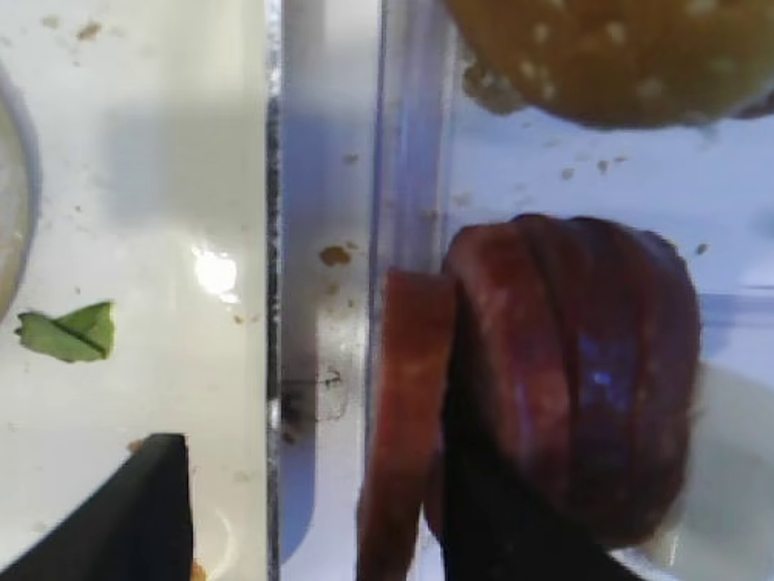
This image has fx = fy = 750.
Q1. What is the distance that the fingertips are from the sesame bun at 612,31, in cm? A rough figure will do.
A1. about 8 cm

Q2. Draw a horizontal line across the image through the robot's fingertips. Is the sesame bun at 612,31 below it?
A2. no

